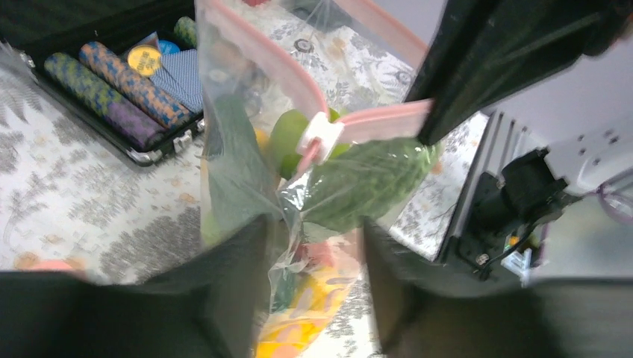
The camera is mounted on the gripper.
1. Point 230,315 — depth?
8.4 cm
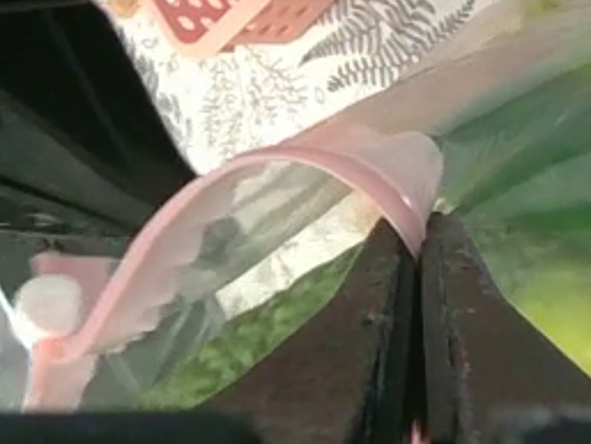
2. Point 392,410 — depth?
7.7 cm
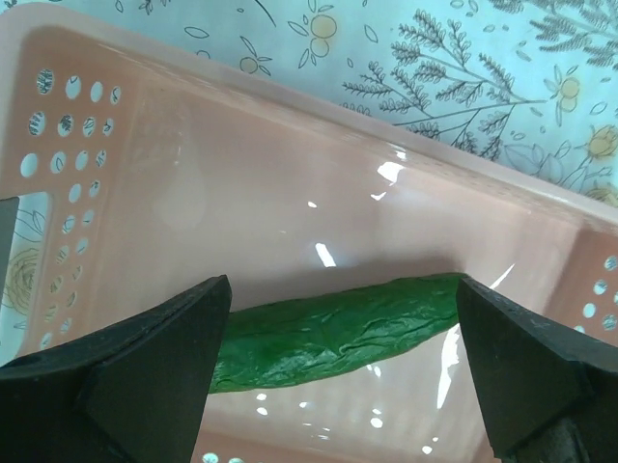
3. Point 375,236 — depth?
23.2 cm
